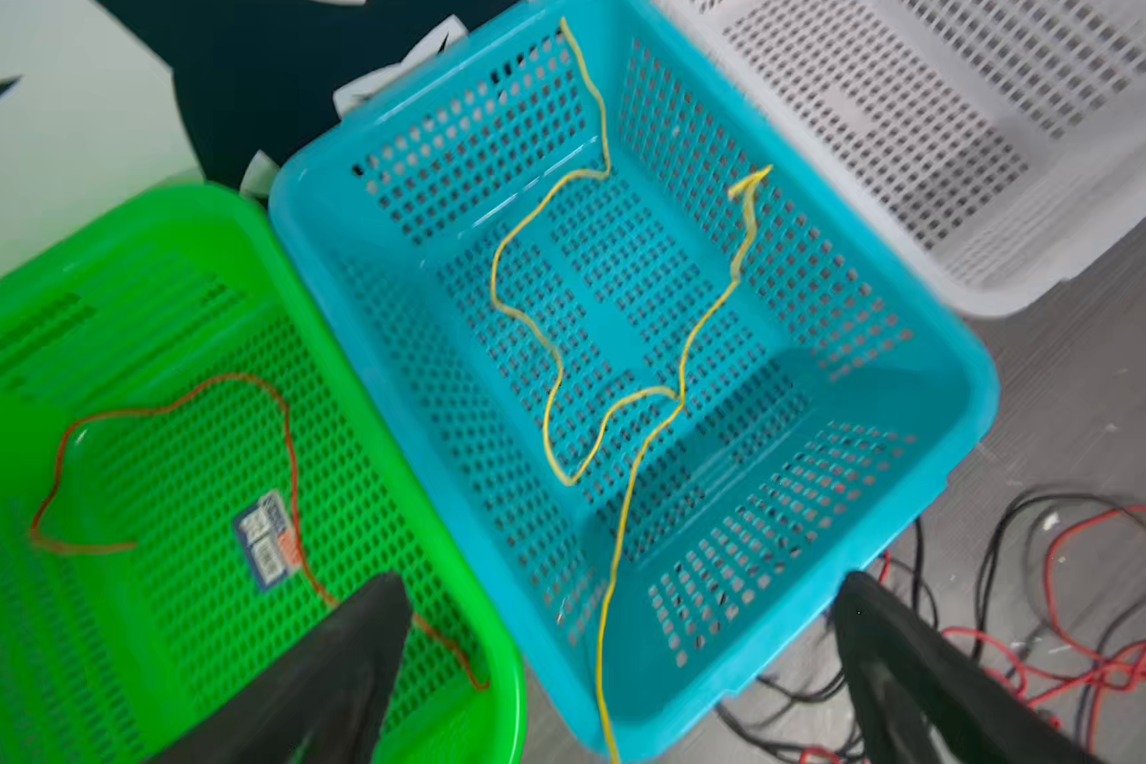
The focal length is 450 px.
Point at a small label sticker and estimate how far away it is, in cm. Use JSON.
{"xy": [266, 531], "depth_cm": 30.4}
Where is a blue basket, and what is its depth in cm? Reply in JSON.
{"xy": [841, 383], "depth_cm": 30.2}
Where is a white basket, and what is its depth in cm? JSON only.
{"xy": [1007, 101], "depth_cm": 36.7}
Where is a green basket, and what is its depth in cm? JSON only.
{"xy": [105, 648], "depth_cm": 27.9}
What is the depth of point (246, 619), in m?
0.29
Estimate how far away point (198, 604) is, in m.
0.29
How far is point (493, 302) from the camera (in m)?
0.34
